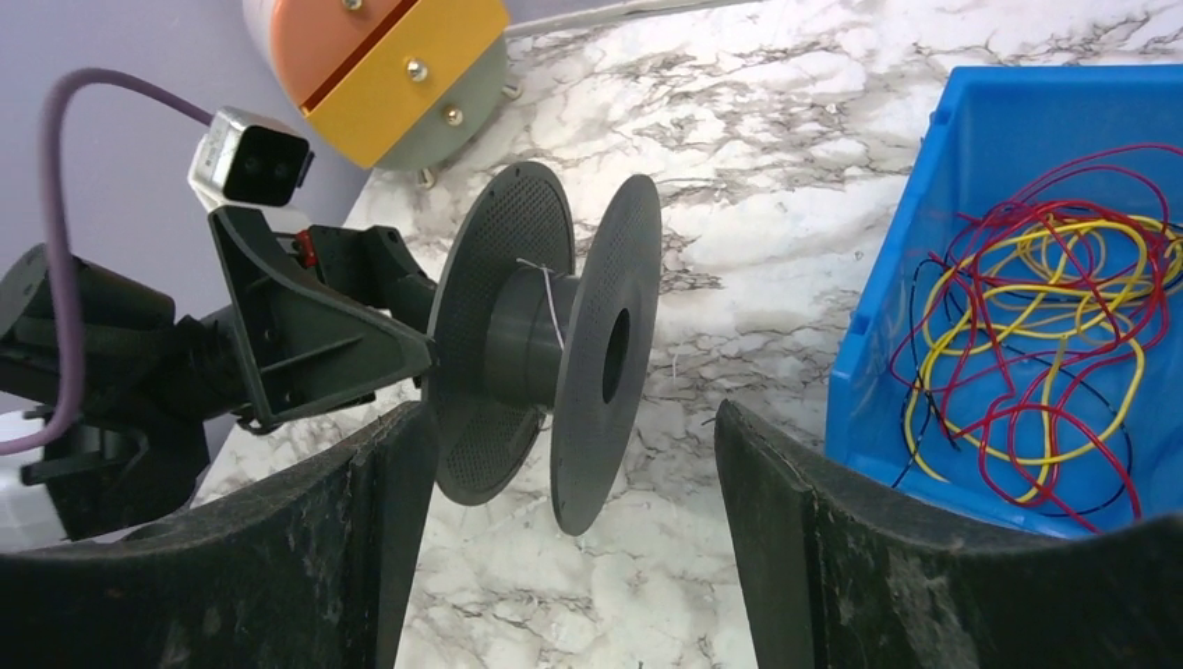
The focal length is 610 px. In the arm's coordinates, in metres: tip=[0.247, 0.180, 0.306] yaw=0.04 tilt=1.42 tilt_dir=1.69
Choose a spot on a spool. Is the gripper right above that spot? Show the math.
Spool: at (519, 372)
Going straight down, the gripper lands at: (803, 581)
Error right in the picture ~ -0.088 m
Error up in the picture ~ 0.079 m
Picture right, in the arm's axes = (cos(yaw), sin(yaw)) = (cos(0.04), sin(0.04)) = (0.999, 0.040)
Picture up, in the arm's axes = (-sin(yaw), cos(yaw)) = (-0.040, 0.999)
Move = error right * picture right + error up * picture up = -0.088 * (0.999, 0.040) + 0.079 * (-0.040, 0.999) = (-0.091, 0.075) m
Target = tip + move = (0.247, 0.180) + (-0.091, 0.075) = (0.156, 0.255) m
Distance to move = sqrt((-0.091)**2 + 0.075**2) = 0.118 m
Lined up (within 0.02 m)? 0.118 >= 0.02, so no
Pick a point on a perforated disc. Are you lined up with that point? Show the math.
Perforated disc: at (614, 312)
Going straight down, the gripper lands at: (803, 581)
Error right in the picture ~ -0.042 m
Error up in the picture ~ 0.109 m
Picture right, in the arm's axes = (cos(yaw), sin(yaw)) = (cos(0.04), sin(0.04)) = (0.999, 0.040)
Picture up, in the arm's axes = (-sin(yaw), cos(yaw)) = (-0.040, 0.999)
Move = error right * picture right + error up * picture up = -0.042 * (0.999, 0.040) + 0.109 * (-0.040, 0.999) = (-0.046, 0.107) m
Target = tip + move = (0.247, 0.180) + (-0.046, 0.107) = (0.201, 0.287) m
Distance to move = sqrt((-0.046)**2 + 0.107**2) = 0.116 m
Lined up (within 0.02 m)? 0.116 >= 0.02, so no
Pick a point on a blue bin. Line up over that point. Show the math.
Blue bin: at (1020, 119)
Going straight down, the gripper lands at: (803, 581)
Error right in the picture ~ 0.179 m
Error up in the picture ~ 0.221 m
Picture right, in the arm's axes = (cos(yaw), sin(yaw)) = (cos(0.04), sin(0.04)) = (0.999, 0.040)
Picture up, in the arm's axes = (-sin(yaw), cos(yaw)) = (-0.040, 0.999)
Move = error right * picture right + error up * picture up = 0.179 * (0.999, 0.040) + 0.221 * (-0.040, 0.999) = (0.170, 0.228) m
Target = tip + move = (0.247, 0.180) + (0.170, 0.228) = (0.417, 0.408) m
Distance to move = sqrt(0.170**2 + 0.228**2) = 0.284 m
Already lined up (within 0.02 m)? 0.284 >= 0.02, so no
